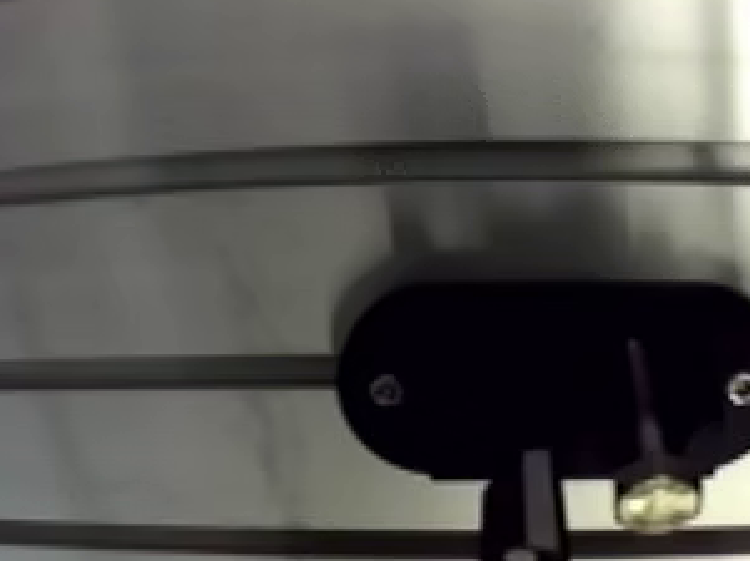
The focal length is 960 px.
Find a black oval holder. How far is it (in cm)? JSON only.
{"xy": [467, 375], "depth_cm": 21.3}
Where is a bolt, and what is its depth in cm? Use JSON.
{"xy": [651, 497], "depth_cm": 17.9}
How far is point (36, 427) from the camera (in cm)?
23.4
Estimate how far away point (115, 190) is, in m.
0.209
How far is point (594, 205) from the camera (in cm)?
20.7
